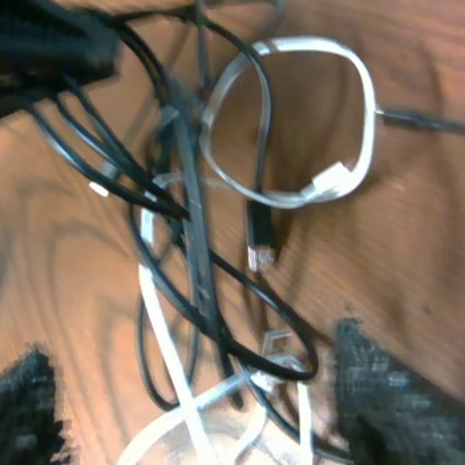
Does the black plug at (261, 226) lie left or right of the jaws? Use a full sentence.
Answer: Relative to the end effector, the black plug at (261, 226) falls on the right.
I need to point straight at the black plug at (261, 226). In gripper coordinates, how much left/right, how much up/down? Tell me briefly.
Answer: You'd move 1.7 in right and 1.1 in down.
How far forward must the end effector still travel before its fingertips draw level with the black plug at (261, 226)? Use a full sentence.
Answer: The forward distance from the fingertips along the tool axis to the black plug at (261, 226) is 5.7 in.
